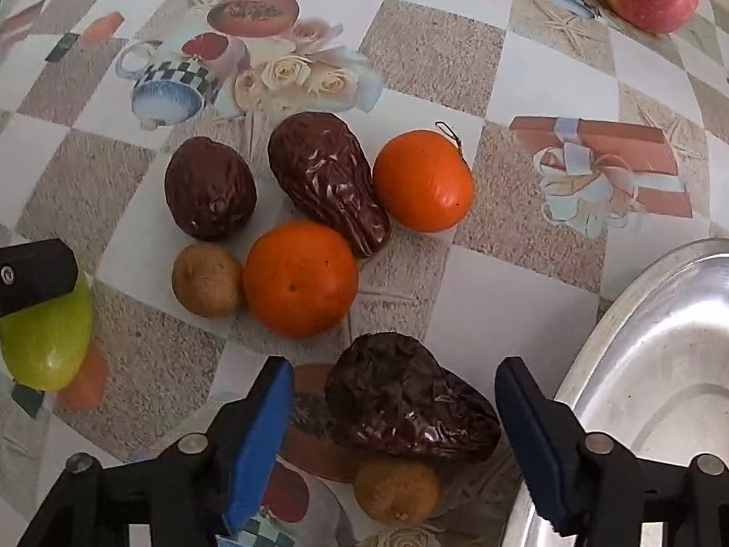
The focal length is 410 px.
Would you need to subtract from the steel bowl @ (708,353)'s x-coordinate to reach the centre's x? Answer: yes
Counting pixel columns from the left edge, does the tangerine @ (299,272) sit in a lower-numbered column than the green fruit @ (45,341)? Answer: no
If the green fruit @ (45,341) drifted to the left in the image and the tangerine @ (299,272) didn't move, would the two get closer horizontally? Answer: no
